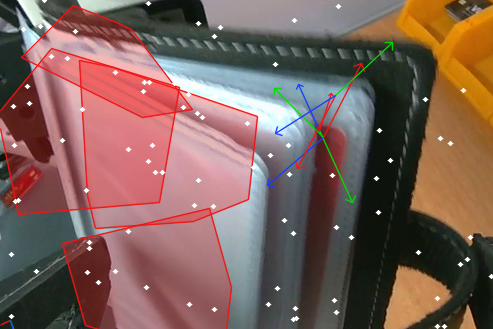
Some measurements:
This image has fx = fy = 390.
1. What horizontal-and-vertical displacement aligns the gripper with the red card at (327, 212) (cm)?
right by 0.7, up by 2.5
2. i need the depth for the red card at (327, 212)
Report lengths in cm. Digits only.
7.2
